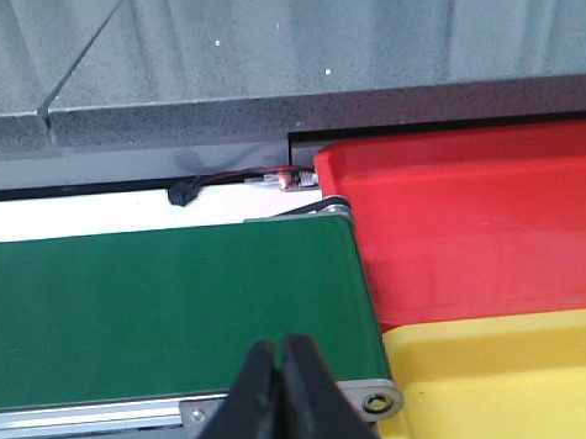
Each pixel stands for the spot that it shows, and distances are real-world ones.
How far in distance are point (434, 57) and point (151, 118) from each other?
28.4cm

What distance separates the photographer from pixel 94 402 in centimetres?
30.8

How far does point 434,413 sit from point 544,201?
0.862 feet

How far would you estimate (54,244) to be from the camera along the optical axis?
1.381ft

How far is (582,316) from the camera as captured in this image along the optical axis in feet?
1.292

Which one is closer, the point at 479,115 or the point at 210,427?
the point at 210,427

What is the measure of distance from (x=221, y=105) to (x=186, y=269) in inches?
8.32

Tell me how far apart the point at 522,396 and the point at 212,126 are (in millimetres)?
345

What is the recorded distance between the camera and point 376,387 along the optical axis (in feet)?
1.011

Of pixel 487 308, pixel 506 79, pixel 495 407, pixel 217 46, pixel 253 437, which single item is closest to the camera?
pixel 253 437

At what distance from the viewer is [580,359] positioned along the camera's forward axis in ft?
1.294

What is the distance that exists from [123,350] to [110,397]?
3.2 cm

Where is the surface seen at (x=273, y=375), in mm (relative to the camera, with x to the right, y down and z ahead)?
(-3, 25, 96)

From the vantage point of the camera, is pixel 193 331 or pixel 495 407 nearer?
pixel 193 331

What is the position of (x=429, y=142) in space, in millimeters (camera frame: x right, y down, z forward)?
(133, -75, 595)

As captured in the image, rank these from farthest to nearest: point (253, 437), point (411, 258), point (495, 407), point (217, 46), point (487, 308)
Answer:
point (217, 46) → point (411, 258) → point (487, 308) → point (495, 407) → point (253, 437)

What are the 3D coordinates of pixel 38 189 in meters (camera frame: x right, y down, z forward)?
(-0.258, -0.031, 0.613)

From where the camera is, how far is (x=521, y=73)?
1.846 ft

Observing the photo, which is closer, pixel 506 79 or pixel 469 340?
pixel 469 340

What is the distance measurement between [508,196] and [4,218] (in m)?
0.476

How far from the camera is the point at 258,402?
8.8 centimetres

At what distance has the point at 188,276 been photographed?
38.7 centimetres

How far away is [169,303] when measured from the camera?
14.44 inches
